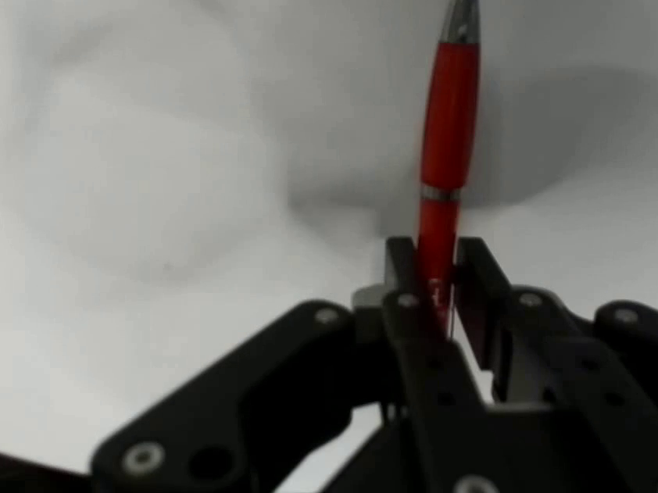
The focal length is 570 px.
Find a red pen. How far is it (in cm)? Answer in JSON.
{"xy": [452, 107], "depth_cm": 16.5}
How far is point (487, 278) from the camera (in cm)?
14.1
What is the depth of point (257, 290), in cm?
20.6
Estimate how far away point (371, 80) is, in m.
0.18
